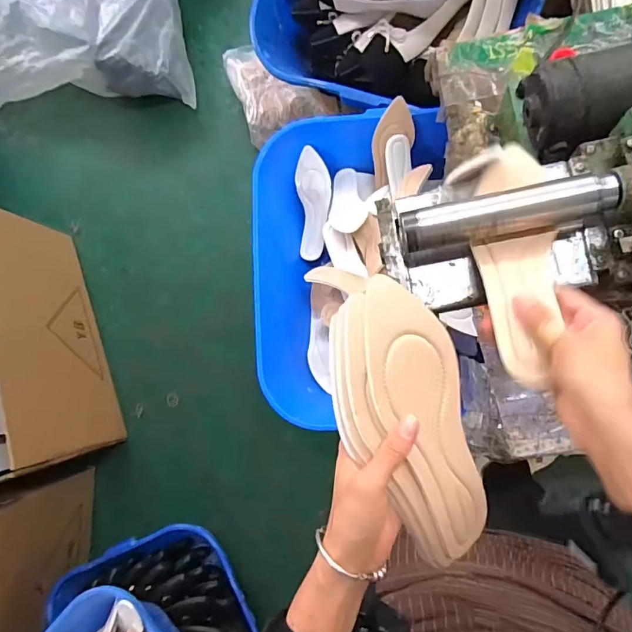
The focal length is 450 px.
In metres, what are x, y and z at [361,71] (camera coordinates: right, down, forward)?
(0.092, -0.482, 0.889)

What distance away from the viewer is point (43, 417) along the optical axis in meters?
1.15

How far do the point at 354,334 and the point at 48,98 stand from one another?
1.59 metres

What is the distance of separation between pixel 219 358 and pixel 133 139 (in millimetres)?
744

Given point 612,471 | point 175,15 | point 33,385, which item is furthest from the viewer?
point 175,15

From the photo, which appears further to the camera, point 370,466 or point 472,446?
point 472,446

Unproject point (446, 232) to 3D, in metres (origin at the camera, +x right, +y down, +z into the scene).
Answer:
(0.114, -0.073, 0.388)

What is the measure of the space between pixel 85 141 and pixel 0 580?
4.058ft

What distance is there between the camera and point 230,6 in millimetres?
1494

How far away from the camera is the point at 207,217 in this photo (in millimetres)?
1448

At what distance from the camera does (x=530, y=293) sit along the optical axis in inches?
14.18

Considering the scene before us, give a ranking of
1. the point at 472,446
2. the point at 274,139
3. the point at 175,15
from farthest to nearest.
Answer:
the point at 175,15
the point at 274,139
the point at 472,446

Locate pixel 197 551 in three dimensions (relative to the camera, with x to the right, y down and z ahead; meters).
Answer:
(-0.330, 0.660, 1.270)

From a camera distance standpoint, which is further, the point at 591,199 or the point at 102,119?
the point at 102,119

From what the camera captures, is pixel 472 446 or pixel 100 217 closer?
pixel 472 446

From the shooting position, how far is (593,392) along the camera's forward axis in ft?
0.99

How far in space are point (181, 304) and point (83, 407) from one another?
404mm

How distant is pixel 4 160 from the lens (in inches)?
61.35

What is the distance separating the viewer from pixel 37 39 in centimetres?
135.6

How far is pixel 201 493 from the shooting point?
4.339 feet

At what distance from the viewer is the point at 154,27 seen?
133.3 cm

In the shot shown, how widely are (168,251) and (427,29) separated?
3.254ft

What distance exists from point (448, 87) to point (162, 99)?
3.533 ft
